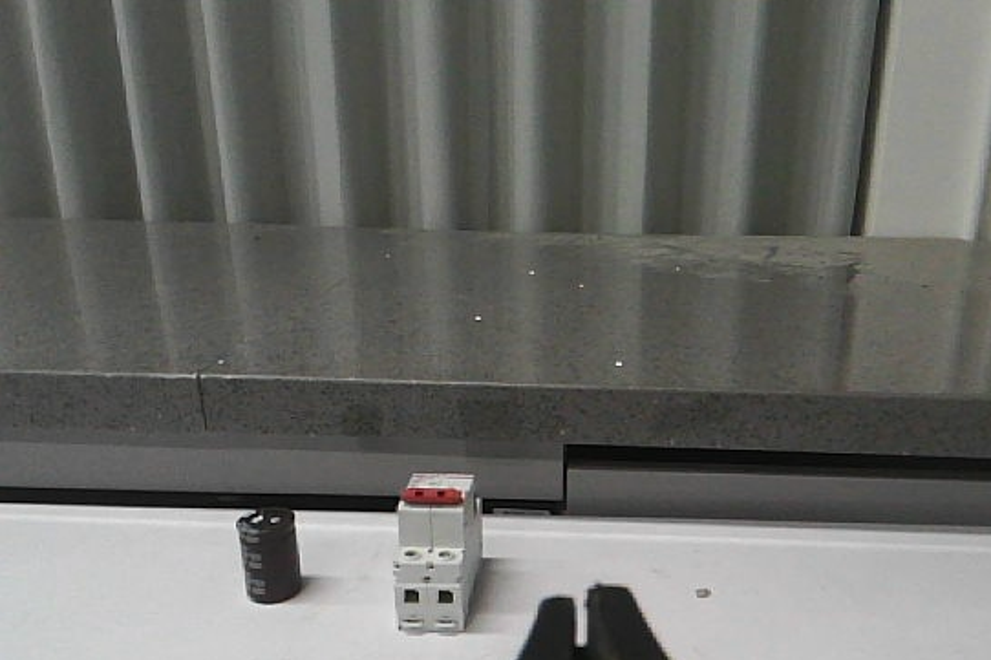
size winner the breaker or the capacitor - the breaker
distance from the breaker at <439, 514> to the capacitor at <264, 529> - 98 mm
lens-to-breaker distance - 467 mm
